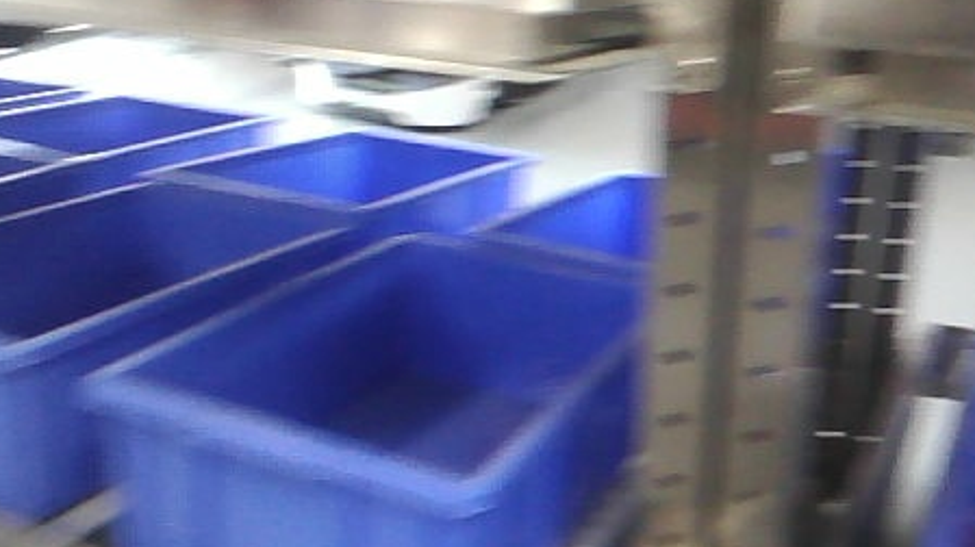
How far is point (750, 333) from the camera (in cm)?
69.0
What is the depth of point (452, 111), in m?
2.972
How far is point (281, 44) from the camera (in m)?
0.628
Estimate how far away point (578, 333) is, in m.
1.192
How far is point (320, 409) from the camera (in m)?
1.100
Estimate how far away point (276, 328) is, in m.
1.016
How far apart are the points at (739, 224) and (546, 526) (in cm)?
32.8
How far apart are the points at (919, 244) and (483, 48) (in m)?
0.868
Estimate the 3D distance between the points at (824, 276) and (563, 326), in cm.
56.5
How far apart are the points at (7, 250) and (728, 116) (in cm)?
95.5
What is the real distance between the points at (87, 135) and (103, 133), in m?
0.027
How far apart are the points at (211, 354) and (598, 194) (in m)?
0.715
